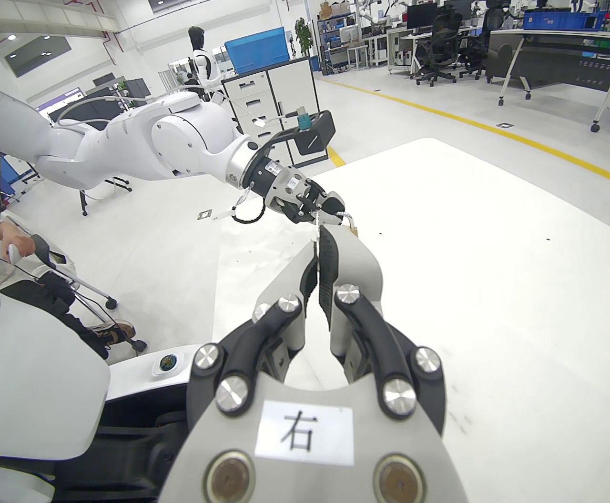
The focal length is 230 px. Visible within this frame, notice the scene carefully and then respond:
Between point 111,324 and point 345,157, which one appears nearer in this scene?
point 111,324

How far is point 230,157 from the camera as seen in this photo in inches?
12.17

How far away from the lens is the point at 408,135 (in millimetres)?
2516

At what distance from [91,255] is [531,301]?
142.86 inches

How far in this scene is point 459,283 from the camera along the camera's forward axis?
11.48 inches

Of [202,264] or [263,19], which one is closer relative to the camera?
[202,264]

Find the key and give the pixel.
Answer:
(316, 233)

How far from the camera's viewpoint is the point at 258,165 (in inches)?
12.77

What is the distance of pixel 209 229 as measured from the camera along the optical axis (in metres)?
2.181

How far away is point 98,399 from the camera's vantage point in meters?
0.306

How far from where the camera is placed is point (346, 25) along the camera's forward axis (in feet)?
17.161

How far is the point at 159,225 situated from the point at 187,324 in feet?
5.378

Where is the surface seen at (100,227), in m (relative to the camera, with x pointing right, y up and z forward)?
(-3.010, 0.129, 3.003)

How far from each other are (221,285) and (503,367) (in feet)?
1.326

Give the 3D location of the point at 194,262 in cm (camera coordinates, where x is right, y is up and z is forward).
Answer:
(-98.4, -21.1, 186.7)

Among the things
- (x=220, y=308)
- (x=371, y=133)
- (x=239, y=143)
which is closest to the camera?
(x=239, y=143)

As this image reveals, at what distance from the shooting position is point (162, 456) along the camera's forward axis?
1.782 feet

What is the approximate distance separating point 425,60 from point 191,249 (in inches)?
195.44
